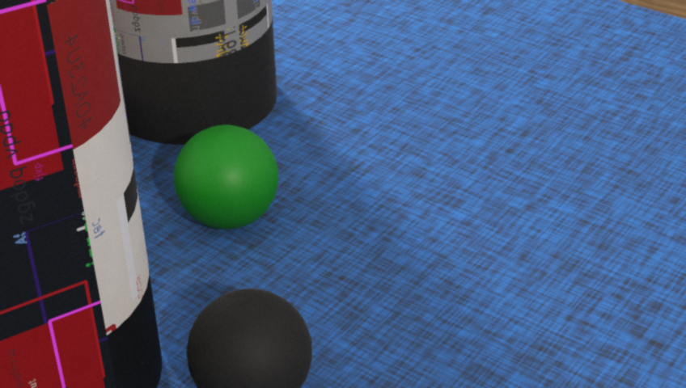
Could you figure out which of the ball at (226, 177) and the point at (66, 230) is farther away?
The ball at (226, 177)
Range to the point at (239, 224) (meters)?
0.459 meters
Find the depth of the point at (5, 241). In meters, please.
0.234 meters
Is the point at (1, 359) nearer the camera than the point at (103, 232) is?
Yes
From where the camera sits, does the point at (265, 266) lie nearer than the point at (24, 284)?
No
